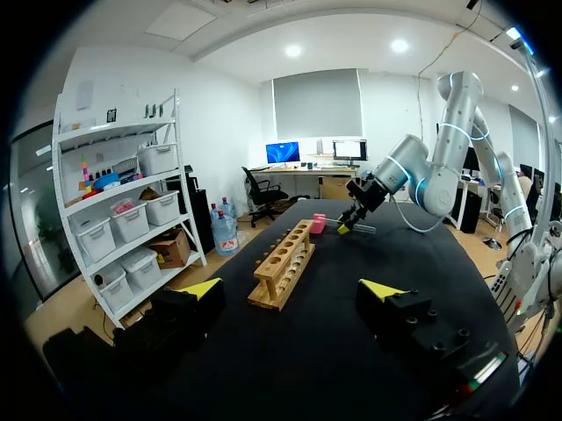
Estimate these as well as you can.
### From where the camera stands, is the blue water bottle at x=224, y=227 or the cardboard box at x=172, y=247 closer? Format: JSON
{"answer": "cardboard box"}

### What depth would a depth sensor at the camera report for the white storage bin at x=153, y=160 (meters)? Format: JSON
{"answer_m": 1.103}

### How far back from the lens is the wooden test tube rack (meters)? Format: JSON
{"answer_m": 0.309}

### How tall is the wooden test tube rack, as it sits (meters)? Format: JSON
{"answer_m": 0.084}

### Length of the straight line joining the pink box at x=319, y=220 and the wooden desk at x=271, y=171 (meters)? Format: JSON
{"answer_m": 2.320}

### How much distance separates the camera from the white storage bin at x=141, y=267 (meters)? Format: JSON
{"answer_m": 1.054}

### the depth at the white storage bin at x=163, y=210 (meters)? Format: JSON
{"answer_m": 1.255}

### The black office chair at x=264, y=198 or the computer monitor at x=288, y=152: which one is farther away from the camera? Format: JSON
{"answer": "computer monitor"}

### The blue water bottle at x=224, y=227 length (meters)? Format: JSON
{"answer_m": 0.486}

